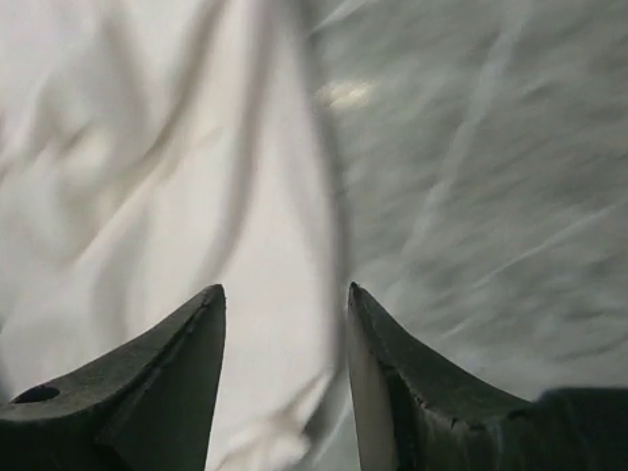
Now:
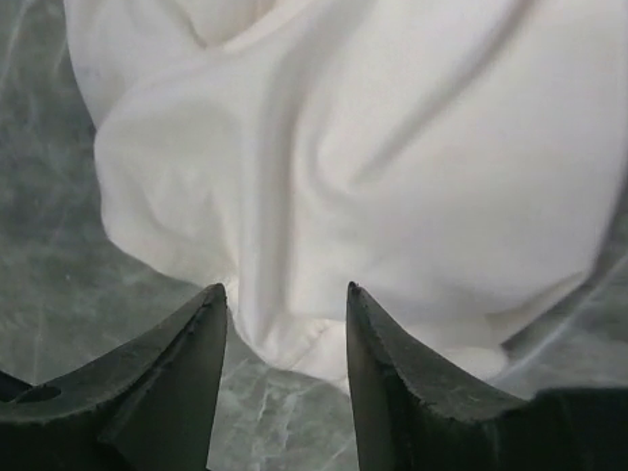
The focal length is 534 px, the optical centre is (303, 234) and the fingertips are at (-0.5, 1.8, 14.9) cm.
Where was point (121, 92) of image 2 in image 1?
[12, 306]
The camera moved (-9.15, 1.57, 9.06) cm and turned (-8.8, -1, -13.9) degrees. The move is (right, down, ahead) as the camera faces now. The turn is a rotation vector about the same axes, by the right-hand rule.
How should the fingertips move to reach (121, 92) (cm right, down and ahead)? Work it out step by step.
Same point in image 1: (12, 306)
Lens distortion: small
Corrected for the turn = (12, 306) rotated by (8.8, 1, 13.9) degrees = (25, 154)
Disparity in x = 25 - 121 = -96 px
Pixels from centre = 25 - 303 = -278 px
Depth = (focal length · move right - pixels from centre · move ahead) / disparity = (534 · (-9.15) - (-278) · 9.06) / (-96) = (-4886.1 - (-2518.68)) / (-96) = -2367.42 / (-96) = 24.7 cm
Right of the camera = (x - centre x) · depth / focal length = (121 - 303) · 24.7 / 534 = -8.4 cm
Down from the camera = (y - centre y) · depth / focal length = (92 - 234) · 24.7 / 534 = -6.6 cm
From the fingertips = (right, down, depth) - fingertips = (-8.4, -6.6, 24.7) - (-0.5, 1.8, 14.9) = (-7.9, -8.4, 9.8) cm
Between the fingers? no
